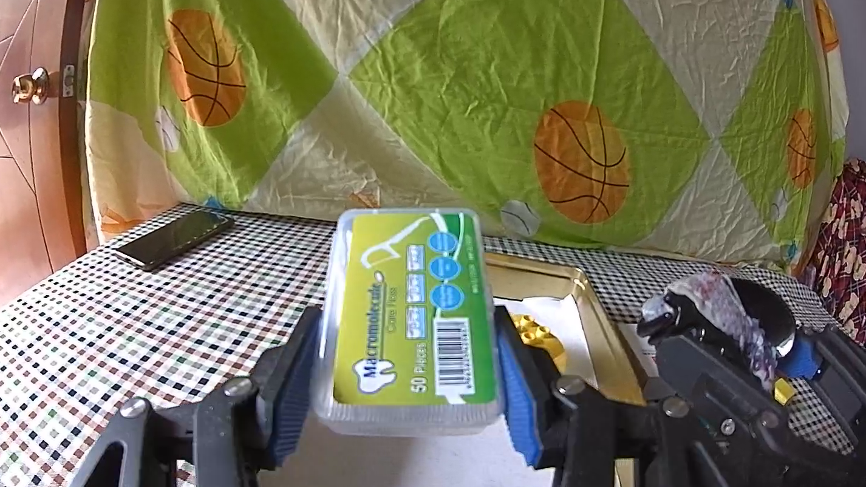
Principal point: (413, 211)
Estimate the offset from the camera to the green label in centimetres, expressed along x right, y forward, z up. (0.3, 10.0, -3.1)
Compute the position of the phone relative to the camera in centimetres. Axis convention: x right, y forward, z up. (-27.3, 38.6, -1.9)
